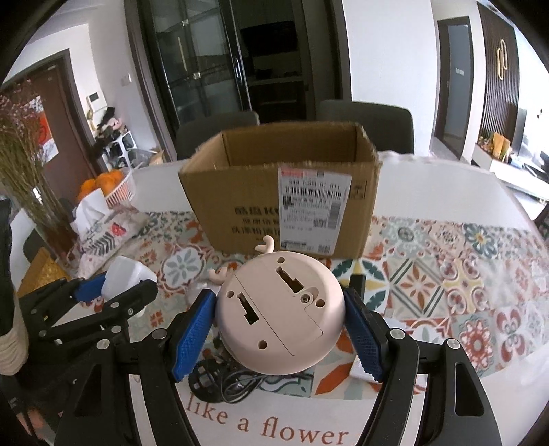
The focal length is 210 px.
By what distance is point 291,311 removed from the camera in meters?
0.095

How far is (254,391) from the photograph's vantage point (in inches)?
7.29

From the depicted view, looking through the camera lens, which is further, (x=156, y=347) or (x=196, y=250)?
(x=196, y=250)

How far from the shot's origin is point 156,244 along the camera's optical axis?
37.7cm

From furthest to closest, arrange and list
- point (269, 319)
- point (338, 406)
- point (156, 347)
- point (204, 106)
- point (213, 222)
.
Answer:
point (204, 106) > point (213, 222) > point (338, 406) > point (269, 319) > point (156, 347)

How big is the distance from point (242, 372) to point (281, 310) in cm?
14.7

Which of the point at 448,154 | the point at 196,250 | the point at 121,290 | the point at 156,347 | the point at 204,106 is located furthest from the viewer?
the point at 448,154

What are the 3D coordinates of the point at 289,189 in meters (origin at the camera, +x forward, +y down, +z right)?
(0.215, -0.048, 0.012)

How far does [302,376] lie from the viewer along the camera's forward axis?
0.630 feet

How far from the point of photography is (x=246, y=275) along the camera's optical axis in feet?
0.366

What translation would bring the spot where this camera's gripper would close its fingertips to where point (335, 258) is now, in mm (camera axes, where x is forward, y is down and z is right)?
(158, -5, 80)

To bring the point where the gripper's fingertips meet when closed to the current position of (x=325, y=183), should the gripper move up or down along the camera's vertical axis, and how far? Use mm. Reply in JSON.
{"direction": "up", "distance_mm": 89}

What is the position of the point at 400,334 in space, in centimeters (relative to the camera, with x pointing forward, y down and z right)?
(6.9, 4.0, 5.0)

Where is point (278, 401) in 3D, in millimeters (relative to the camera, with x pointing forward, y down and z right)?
(175, 175, 1)

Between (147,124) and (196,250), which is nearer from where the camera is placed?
(196,250)

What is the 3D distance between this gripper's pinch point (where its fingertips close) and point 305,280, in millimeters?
32

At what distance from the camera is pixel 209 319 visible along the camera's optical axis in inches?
3.95

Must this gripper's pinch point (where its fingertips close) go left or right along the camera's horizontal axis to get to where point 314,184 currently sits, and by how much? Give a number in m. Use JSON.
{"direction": "right", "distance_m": 0.036}

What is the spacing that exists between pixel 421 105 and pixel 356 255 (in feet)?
4.568

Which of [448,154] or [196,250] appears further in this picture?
[448,154]

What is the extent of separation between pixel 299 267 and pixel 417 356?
0.238ft

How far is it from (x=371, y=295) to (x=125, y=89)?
216.5 cm

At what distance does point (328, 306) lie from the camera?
0.306ft

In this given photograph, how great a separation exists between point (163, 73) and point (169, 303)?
180.4cm

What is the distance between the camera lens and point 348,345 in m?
0.209

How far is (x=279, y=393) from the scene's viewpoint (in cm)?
18.2

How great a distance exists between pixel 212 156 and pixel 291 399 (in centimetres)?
34.7
